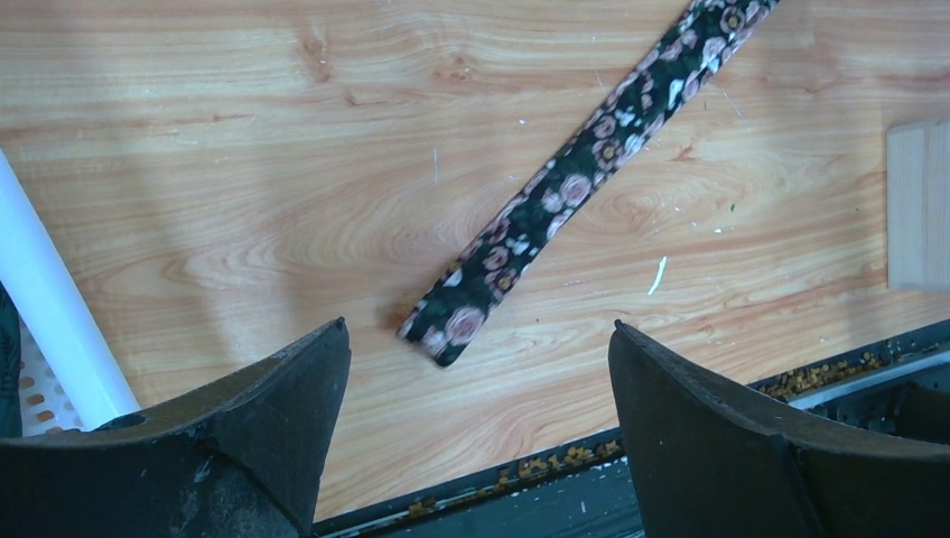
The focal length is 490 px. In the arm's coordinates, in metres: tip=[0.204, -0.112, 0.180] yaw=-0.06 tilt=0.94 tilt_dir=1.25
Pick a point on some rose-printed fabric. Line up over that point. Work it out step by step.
Rose-printed fabric: pixel (697, 45)
Where the gripper would land: (389, 299)
Gap right in the image ≈ 0.231 m
Gap up in the image ≈ 0.198 m
Image right, in the arm's axes = (cos(yaw), sin(yaw)) = (cos(-0.06), sin(-0.06)) = (0.998, -0.060)
Image up, in the arm's axes = (-sin(yaw), cos(yaw)) = (0.060, 0.998)
Move = gap right × image right + gap up × image up = 0.231 × (0.998, -0.060) + 0.198 × (0.060, 0.998) = (0.242, 0.184) m
Target = tip + move = (0.204, -0.112) + (0.242, 0.184) = (0.446, 0.072) m
Distance to move = √(0.242² + 0.184²) = 0.304 m
Lined up before the move (within 0.02 m)? 0.304 ≥ 0.02, so no
